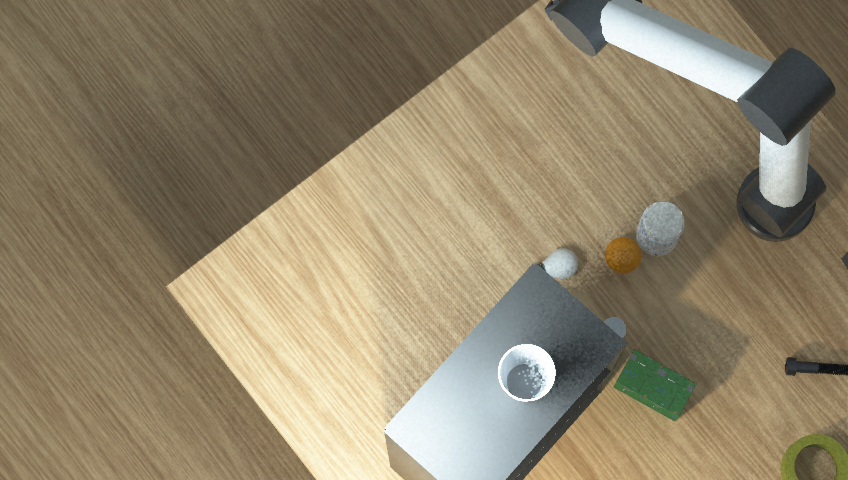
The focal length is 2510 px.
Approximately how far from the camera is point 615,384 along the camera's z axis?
13.638 ft

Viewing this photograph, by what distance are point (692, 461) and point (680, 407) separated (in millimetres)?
110

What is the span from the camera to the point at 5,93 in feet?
16.766

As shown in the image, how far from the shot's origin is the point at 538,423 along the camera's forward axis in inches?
144.23

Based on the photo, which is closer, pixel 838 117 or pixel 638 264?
pixel 638 264

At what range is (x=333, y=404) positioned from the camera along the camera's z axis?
4.195 meters

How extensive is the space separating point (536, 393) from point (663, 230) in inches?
21.75

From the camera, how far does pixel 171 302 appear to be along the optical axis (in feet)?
16.495

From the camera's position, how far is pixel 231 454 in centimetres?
497.0

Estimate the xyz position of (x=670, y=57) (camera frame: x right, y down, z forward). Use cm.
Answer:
(37.4, -27.7, 380.7)

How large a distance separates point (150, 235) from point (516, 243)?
1074 mm

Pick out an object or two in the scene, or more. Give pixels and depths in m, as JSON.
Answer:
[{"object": "jar", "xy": [660, 228], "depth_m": 4.111}, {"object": "box", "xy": [655, 385], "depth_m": 4.128}]

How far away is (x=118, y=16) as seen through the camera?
16.863 feet

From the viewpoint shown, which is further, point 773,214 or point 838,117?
point 838,117

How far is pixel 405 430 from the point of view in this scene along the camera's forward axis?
12.016 feet

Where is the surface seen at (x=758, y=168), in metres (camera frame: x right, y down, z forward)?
(0.564, -0.121, 4.233)

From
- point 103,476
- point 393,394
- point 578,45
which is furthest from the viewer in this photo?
point 103,476

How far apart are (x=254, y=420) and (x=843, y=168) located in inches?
53.45
